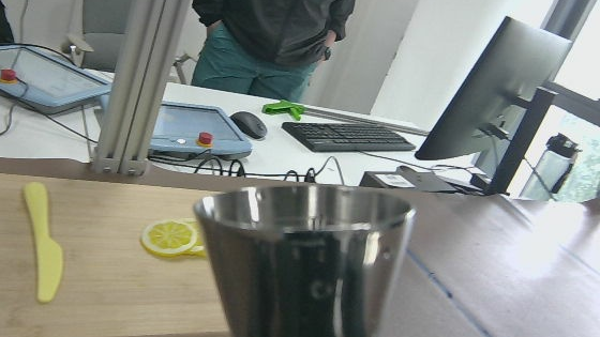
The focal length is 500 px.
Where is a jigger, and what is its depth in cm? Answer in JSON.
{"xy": [305, 281], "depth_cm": 19.6}
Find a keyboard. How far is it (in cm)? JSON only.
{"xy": [325, 137], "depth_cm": 132.5}
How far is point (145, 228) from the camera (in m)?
0.542
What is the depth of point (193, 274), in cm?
49.8
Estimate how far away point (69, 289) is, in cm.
42.9
